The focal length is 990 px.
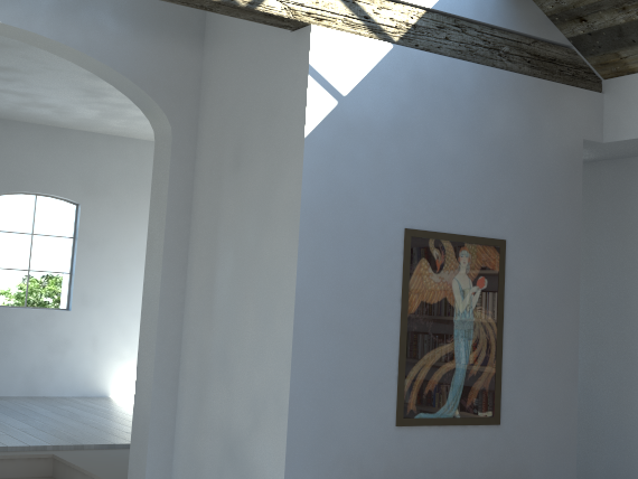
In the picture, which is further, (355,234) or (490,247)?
(490,247)

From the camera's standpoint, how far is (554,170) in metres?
6.03

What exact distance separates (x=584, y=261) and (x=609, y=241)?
26 centimetres

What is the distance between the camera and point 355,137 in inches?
206

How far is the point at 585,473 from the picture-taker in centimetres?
690

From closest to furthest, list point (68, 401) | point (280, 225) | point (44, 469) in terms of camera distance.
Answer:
point (280, 225) → point (44, 469) → point (68, 401)

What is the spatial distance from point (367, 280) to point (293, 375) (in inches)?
25.7

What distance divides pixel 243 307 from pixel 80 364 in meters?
6.08

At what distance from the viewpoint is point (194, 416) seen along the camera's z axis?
19.1 feet

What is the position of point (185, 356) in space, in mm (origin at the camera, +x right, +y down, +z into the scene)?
(-801, 697, 5989)

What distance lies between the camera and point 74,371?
11.0m

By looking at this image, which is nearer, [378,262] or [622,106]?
[378,262]

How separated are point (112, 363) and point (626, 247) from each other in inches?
252

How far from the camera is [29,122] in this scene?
10.7m

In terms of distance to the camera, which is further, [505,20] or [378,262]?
[505,20]

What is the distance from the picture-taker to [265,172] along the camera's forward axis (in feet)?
17.6

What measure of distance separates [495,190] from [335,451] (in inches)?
69.7

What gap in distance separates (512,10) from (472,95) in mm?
635

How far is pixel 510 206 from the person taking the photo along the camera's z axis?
229 inches

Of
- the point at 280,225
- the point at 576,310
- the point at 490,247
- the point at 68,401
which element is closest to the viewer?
the point at 280,225

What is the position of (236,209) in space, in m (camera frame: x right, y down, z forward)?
(-0.47, -0.17, 5.61)

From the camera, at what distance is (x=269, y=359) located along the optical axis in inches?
203

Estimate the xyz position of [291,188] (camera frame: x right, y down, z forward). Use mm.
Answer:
(-142, -264, 5124)
